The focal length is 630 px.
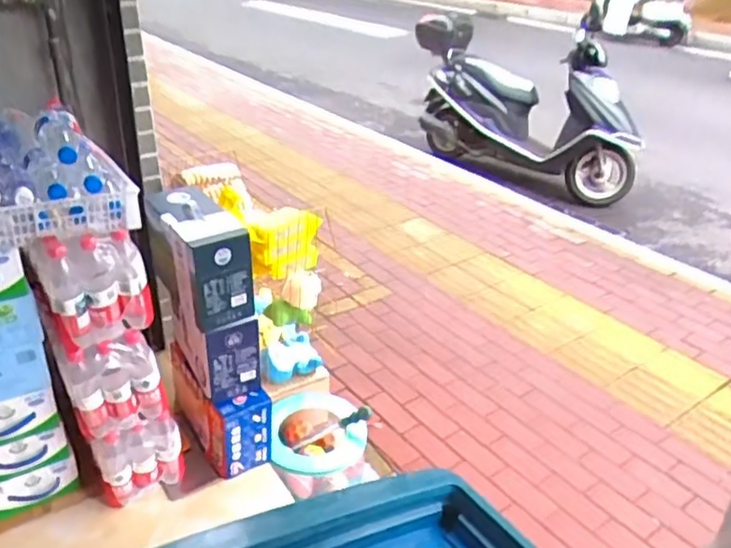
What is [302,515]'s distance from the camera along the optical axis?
444 millimetres

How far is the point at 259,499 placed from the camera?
4.904ft

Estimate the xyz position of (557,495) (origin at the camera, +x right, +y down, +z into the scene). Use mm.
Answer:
(546, 634, 1850)

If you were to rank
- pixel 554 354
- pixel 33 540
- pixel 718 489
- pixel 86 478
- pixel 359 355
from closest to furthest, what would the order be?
pixel 33 540 → pixel 86 478 → pixel 718 489 → pixel 359 355 → pixel 554 354

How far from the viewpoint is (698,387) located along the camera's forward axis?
243.7 cm

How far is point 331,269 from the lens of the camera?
280.2 cm

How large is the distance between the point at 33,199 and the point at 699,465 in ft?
6.559

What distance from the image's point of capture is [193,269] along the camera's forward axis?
124.5cm

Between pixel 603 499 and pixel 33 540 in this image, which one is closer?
pixel 33 540

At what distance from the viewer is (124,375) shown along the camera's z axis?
123.7 centimetres

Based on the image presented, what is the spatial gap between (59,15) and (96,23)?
7.8 centimetres

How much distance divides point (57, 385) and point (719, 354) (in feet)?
8.025

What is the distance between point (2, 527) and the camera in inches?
52.16

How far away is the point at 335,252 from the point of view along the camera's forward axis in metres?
2.833

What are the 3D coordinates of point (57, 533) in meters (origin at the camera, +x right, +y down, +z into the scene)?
(-0.641, 0.541, 1.271)

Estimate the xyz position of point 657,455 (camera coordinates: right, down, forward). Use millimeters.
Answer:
(908, 568, 2050)

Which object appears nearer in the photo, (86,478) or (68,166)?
(68,166)

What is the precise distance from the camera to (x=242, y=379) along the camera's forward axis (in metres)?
1.425

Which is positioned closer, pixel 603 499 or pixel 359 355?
pixel 603 499

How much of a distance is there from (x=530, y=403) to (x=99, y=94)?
1.654 meters

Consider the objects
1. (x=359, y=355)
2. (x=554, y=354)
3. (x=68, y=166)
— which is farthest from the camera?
(x=554, y=354)

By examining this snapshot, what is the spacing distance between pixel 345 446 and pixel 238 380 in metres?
0.506

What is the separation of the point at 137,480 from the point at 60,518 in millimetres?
171
